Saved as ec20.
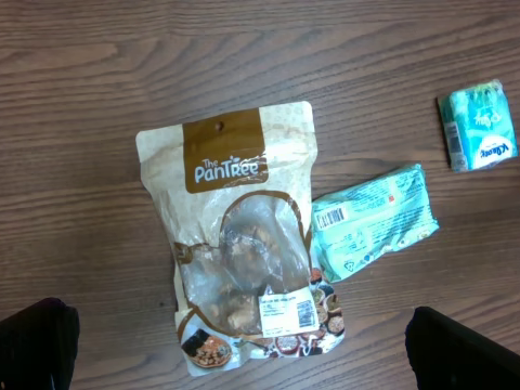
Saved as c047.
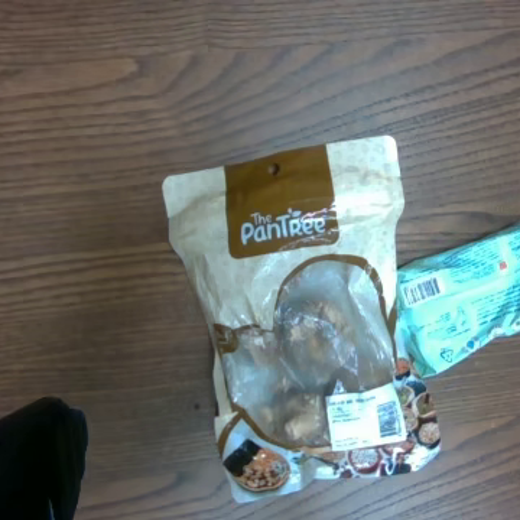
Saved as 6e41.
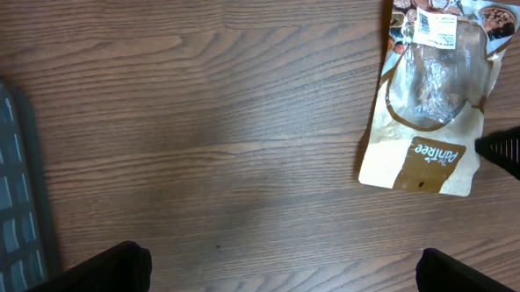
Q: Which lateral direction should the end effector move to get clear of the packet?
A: Left
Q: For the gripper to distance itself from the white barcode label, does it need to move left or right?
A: Left
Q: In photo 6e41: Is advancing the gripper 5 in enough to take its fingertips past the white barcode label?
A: No
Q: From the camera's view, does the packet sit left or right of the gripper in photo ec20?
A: Left
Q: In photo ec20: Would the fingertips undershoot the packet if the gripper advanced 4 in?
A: Yes
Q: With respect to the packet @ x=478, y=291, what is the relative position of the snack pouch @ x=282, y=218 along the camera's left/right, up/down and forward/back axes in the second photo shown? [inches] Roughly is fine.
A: 5 in left, then 2 in up, then 1 in back
